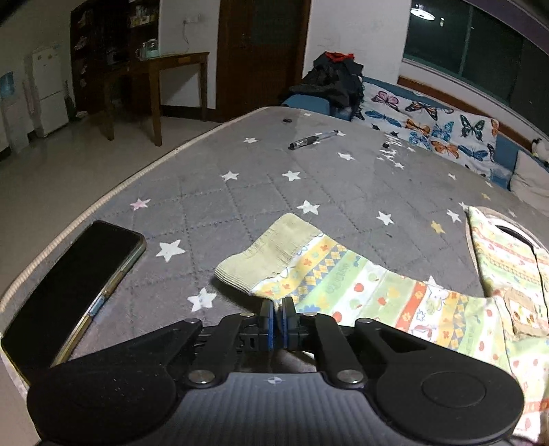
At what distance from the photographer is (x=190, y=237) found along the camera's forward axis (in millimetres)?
223

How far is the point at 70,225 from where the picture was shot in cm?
21.6

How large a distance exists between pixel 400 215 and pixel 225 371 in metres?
0.280

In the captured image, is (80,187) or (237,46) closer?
(80,187)

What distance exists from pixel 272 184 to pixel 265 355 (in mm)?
203

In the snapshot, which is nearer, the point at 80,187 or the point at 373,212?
the point at 373,212

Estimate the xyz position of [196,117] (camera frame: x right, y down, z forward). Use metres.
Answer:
(-0.868, -1.357, 2.466)

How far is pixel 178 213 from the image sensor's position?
0.801ft

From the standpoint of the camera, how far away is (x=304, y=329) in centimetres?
10.5

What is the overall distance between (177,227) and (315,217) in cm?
13.8

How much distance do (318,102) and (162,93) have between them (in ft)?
7.100

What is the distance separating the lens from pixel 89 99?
2.680m

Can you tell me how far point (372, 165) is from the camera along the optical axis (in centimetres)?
37.5

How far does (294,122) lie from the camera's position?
0.489 metres

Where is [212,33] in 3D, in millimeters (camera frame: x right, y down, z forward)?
(-610, -2014, 1794)

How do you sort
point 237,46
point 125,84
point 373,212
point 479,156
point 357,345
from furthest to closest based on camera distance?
point 125,84 > point 237,46 > point 479,156 > point 373,212 > point 357,345

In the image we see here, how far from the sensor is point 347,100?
134.1 cm

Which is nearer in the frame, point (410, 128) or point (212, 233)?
point (212, 233)

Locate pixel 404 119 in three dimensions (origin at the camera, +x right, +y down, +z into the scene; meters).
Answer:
(0.912, -0.867, 1.489)

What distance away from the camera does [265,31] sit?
170.3cm

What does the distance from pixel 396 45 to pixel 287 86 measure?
1.035 meters

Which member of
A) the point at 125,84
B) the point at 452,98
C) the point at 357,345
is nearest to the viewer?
the point at 357,345

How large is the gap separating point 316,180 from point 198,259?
184 mm
